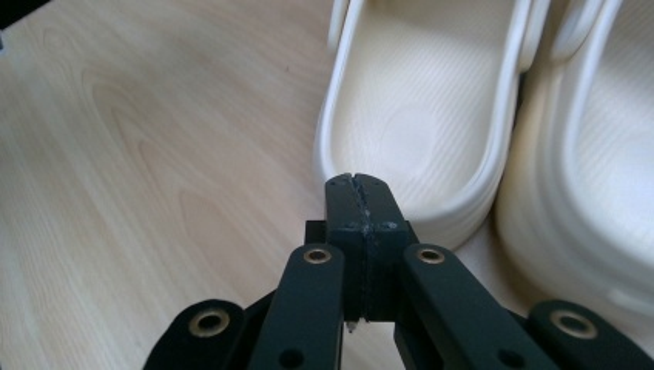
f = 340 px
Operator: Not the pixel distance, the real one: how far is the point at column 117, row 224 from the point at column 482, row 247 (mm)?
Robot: roughly 208 mm
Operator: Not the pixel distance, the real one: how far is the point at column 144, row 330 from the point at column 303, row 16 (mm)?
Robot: roughly 245 mm
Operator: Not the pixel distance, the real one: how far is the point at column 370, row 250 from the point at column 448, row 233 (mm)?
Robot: roughly 80 mm
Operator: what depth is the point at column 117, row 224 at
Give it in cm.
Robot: I'd estimate 20.5 cm.
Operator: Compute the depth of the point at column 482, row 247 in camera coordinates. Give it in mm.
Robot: 161 mm, roughly.
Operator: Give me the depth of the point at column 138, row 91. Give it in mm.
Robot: Its depth is about 261 mm.
